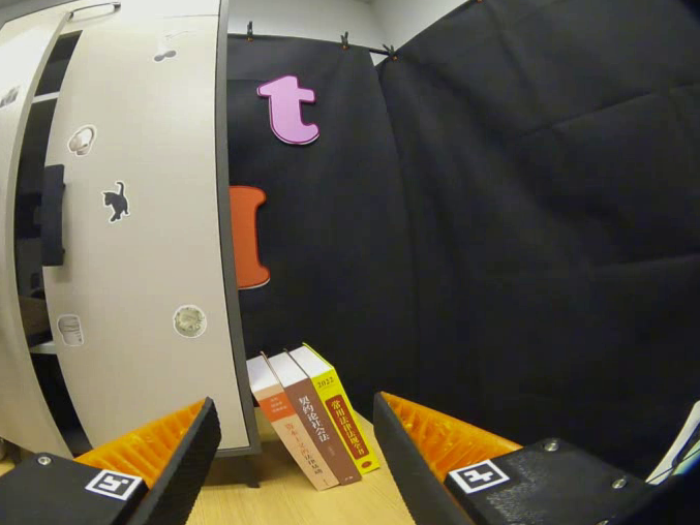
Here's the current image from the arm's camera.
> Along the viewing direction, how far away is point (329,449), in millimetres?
436 millimetres
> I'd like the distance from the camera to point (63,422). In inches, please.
12.0 inches
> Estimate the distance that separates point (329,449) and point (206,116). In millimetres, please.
584 millimetres
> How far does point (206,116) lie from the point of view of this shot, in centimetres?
37.7 centimetres
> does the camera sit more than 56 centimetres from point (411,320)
yep
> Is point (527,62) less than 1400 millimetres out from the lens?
yep
